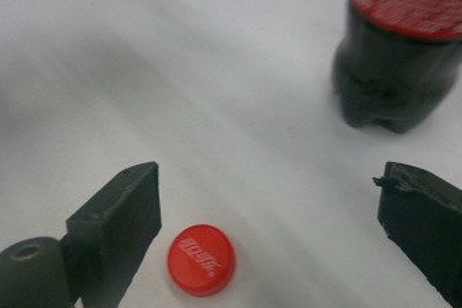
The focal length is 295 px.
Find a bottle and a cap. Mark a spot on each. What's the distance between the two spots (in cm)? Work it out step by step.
Bottle: pixel (395, 73), depth ~ 13.0 cm
Cap: pixel (201, 260), depth ~ 12.7 cm
Difference in the image plane ~ 11.8 cm
Depth difference = 13.0 - 12.7 = 0.3 cm
Total distance = sqrt(difference in the image plane**2 + depth difference**2) = sqrt(11.8**2 + 0.3**2) = 11.8 cm
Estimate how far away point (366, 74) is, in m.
0.140
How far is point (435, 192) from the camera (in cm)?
7.2
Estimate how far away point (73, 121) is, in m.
0.191
